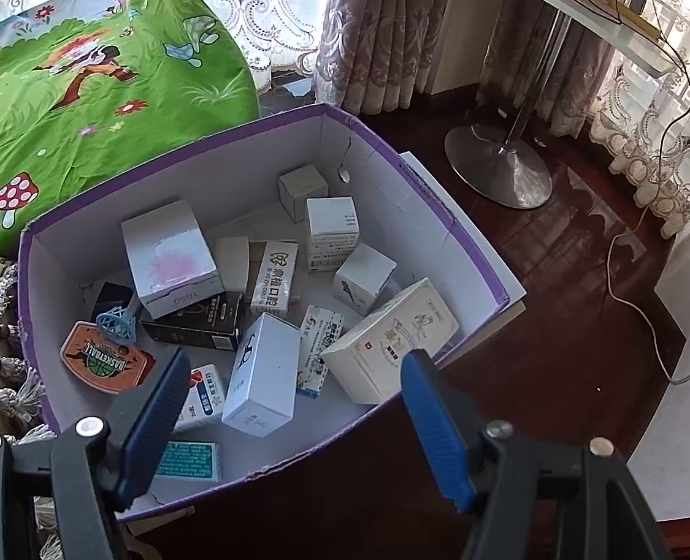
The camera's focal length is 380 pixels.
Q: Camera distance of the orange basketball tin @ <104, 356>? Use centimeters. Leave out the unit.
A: 24.3
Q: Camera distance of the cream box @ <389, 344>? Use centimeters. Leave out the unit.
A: 26.9
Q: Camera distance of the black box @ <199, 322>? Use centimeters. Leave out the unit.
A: 28.5
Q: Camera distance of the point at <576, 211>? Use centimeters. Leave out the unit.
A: 124.5
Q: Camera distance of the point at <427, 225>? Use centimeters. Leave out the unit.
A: 29.8
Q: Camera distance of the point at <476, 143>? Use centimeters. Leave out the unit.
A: 128.0
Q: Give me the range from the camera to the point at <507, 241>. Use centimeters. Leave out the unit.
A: 111.2
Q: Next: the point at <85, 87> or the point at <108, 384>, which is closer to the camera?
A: point at <108, 384>
